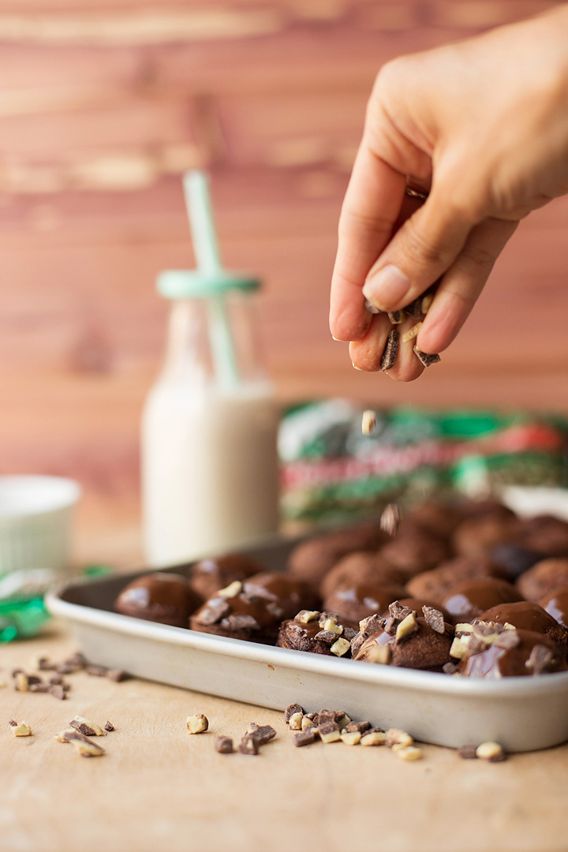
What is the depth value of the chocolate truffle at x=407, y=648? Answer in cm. 47.1 cm
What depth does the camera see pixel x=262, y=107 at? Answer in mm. 973 mm
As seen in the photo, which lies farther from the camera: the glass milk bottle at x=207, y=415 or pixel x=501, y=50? The glass milk bottle at x=207, y=415
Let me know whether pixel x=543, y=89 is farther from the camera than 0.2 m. Yes
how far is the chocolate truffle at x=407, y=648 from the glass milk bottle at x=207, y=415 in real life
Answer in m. 0.279 m
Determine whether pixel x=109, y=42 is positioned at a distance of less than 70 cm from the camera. No
